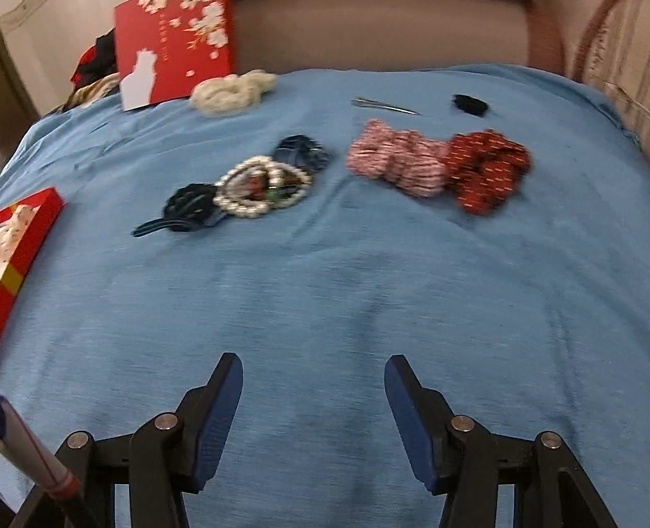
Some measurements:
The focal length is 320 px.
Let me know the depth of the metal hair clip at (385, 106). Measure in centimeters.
34.2 centimeters.

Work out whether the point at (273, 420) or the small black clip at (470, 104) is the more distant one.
The small black clip at (470, 104).

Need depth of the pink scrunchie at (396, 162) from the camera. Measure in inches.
9.0 inches.

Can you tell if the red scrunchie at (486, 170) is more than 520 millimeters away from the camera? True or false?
False.

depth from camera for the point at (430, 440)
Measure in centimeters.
6.9 centimeters.

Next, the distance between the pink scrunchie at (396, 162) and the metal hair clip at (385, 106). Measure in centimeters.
16.1 centimeters.

